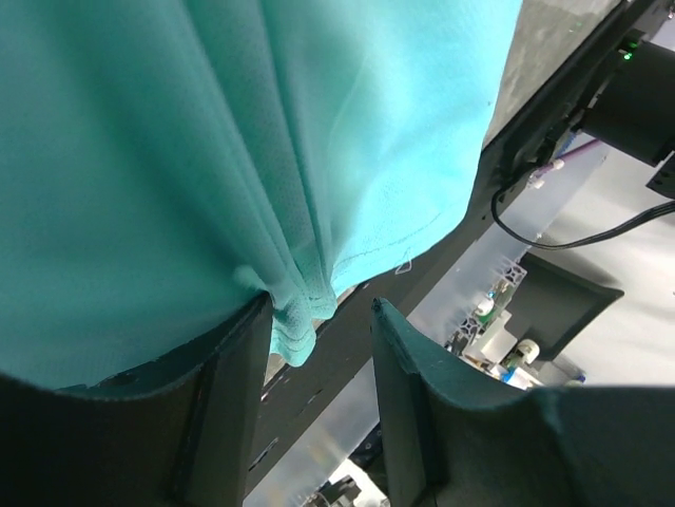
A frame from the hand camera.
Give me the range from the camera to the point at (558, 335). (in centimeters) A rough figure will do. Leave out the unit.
138

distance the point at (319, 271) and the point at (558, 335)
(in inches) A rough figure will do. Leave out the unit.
58

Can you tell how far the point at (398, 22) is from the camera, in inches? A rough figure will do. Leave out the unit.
4

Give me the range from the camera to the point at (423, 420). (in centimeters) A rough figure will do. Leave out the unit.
6

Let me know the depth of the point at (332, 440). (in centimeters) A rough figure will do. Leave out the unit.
45

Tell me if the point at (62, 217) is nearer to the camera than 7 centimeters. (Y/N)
N

